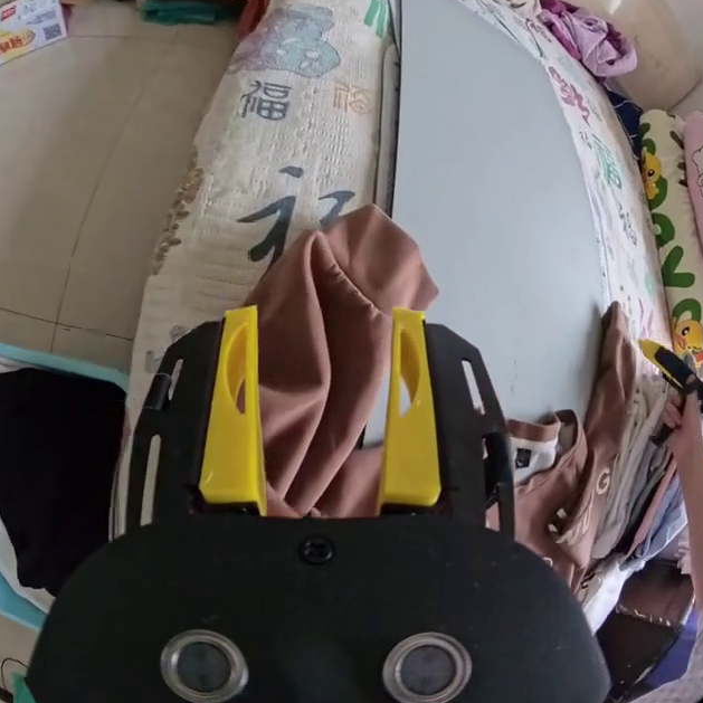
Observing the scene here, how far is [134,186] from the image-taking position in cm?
59.9

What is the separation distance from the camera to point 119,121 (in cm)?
55.9

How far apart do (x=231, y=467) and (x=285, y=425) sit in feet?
0.413

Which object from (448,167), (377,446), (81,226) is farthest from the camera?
(81,226)

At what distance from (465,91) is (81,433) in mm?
716

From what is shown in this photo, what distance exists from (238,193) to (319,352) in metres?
0.156

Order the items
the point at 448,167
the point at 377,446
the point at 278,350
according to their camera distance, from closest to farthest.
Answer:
the point at 278,350 → the point at 377,446 → the point at 448,167

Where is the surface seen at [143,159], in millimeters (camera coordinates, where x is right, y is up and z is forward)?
(-548, 491, 603)

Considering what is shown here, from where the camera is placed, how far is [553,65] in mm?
565

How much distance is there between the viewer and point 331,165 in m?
0.260

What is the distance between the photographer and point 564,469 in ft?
1.098

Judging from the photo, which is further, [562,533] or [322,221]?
[562,533]

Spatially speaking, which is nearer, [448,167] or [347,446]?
[347,446]

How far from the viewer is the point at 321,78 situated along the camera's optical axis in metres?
0.261

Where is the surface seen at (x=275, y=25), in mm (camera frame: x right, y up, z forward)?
(-88, 404, 244)

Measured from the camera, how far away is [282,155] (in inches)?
9.58

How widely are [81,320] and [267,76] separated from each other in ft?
2.223

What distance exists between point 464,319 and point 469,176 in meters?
0.173

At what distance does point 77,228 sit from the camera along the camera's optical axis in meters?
0.544

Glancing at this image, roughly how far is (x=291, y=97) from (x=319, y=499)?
371mm

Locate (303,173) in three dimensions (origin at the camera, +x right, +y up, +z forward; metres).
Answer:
(-0.042, 0.159, 0.250)

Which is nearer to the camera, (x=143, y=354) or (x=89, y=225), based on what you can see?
(x=143, y=354)

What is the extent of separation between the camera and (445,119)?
1.007 ft
